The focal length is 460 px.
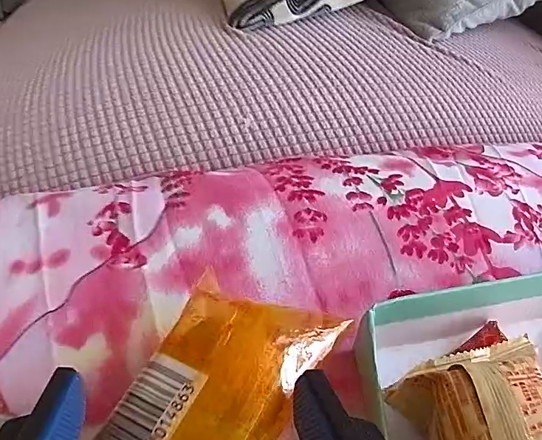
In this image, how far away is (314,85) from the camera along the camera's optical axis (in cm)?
31.7

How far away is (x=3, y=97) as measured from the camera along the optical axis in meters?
0.32

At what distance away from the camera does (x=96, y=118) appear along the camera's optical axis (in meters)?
0.29

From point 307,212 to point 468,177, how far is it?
105 millimetres

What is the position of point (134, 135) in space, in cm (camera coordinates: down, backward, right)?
(-5.7, -28.5, -8.8)

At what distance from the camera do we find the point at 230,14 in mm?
368

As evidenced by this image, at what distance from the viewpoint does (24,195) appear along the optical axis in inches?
9.50

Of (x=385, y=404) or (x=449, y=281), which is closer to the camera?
(x=385, y=404)

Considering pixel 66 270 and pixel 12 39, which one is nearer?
pixel 66 270

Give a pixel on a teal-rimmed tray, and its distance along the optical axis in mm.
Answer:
(369,335), 150 mm

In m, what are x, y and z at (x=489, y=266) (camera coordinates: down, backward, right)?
(0.021, -0.208, 0.110)

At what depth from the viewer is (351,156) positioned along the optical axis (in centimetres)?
27.2

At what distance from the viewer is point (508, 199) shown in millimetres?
241

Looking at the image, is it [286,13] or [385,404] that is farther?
[286,13]

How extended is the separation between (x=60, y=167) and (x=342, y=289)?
0.19 meters

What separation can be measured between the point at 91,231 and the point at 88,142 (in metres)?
0.09

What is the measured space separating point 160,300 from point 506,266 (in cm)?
17.0

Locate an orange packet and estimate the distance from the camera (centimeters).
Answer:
(214, 424), 10.4 centimeters

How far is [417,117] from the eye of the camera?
307mm
